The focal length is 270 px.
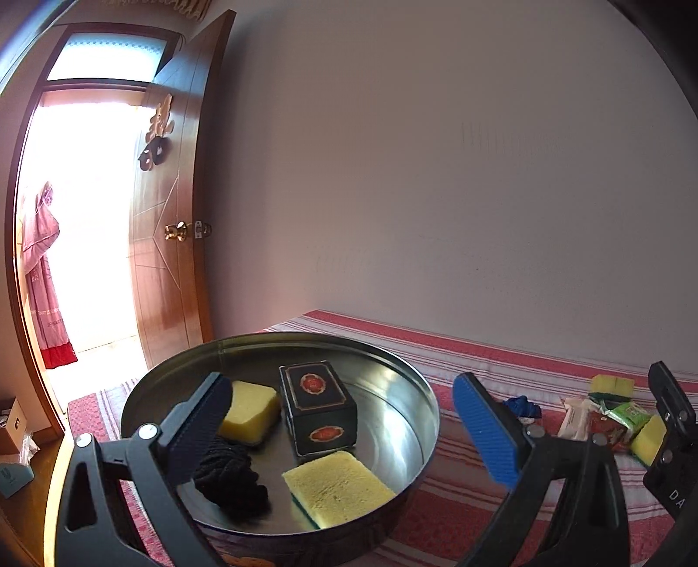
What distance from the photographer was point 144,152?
768mm

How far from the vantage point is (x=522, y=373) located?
33.9 centimetres

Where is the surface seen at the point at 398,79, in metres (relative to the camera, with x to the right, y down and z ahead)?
(0.120, -0.462, 0.412)

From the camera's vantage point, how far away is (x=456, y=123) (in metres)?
0.39

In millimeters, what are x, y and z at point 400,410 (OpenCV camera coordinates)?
(57, 107, 237)

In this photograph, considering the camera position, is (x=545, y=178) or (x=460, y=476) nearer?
(x=460, y=476)

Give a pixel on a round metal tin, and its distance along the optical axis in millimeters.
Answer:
(405, 384), 241 millimeters

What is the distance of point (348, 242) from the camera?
57.0cm

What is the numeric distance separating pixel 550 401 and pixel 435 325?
28.4cm

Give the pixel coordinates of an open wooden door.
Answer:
[170, 244]

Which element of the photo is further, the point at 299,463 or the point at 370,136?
the point at 370,136

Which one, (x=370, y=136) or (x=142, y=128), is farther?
(x=142, y=128)

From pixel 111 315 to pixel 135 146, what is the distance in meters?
1.67

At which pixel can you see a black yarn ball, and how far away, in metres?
[229, 475], 0.131 metres

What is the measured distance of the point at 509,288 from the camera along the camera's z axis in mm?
416

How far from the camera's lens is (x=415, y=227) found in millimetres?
487

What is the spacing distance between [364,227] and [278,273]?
0.27 metres

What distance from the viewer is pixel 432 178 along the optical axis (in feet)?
1.46

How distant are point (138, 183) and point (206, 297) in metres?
0.75

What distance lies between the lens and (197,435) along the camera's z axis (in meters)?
0.07
